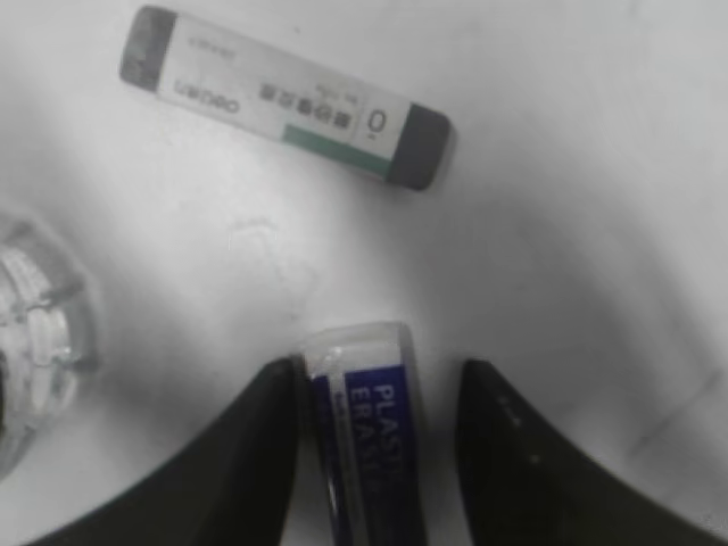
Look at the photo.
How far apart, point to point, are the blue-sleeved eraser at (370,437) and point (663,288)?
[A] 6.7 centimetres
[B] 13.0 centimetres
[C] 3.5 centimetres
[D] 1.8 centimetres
[A] 6.7 centimetres
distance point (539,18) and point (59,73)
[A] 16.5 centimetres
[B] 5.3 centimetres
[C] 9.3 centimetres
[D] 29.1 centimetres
[C] 9.3 centimetres
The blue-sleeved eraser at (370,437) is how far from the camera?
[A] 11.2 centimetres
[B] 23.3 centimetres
[A] 11.2 centimetres
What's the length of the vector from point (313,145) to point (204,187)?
2.6 centimetres.
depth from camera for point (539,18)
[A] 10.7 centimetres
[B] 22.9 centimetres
[A] 10.7 centimetres
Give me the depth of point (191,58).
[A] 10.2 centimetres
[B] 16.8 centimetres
[A] 10.2 centimetres
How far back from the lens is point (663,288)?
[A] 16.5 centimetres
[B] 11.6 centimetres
[B] 11.6 centimetres
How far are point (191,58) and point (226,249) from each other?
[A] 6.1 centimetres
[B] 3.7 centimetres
[B] 3.7 centimetres
